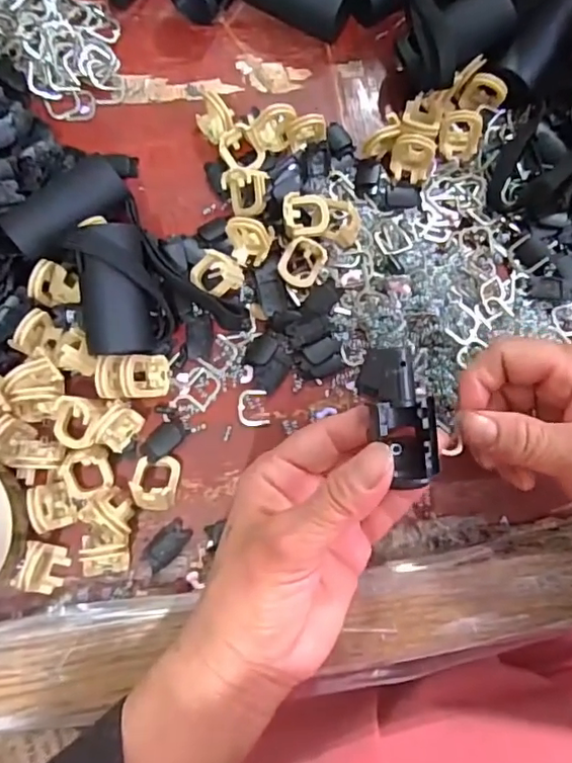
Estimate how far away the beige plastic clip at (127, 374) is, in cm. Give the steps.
Edge pixels: (93, 377), (170, 377)
Actual span ≈ 3.8 cm
Apparent span = 170 - 93 = 77 px
Focal length ≈ 570 px
Distance = focal length × actual span / apparent span = 570 × 3.8 / 77 = 28.1 cm
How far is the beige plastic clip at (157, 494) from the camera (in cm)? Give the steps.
Edge pixels: (163, 456), (163, 511)
Actual span ≈ 2.6 cm
Apparent span = 511 - 456 = 55 px
Distance = focal length × actual span / apparent span = 570 × 2.6 / 55 = 26.9 cm
